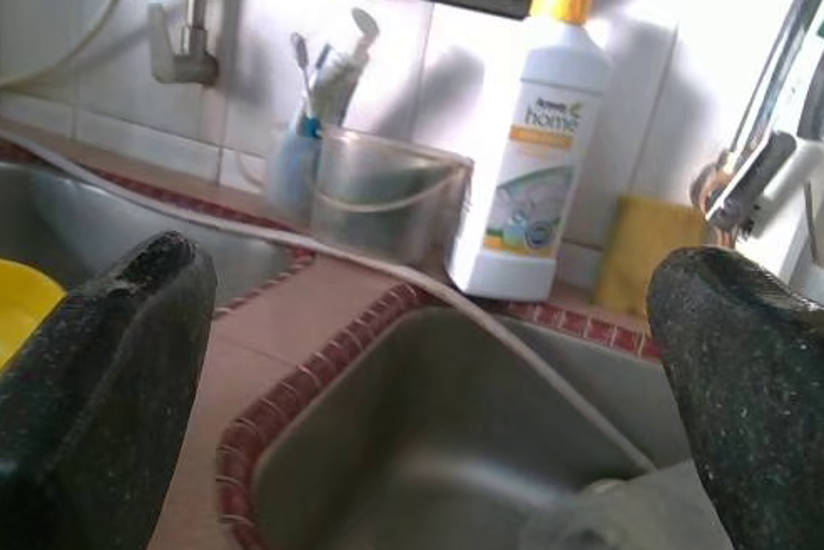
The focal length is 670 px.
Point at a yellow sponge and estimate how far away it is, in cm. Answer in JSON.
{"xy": [652, 228], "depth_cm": 50.0}
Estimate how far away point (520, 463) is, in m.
0.512
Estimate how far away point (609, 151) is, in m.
0.531
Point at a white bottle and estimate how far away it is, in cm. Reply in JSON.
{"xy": [540, 97], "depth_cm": 45.2}
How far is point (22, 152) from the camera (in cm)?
65.7
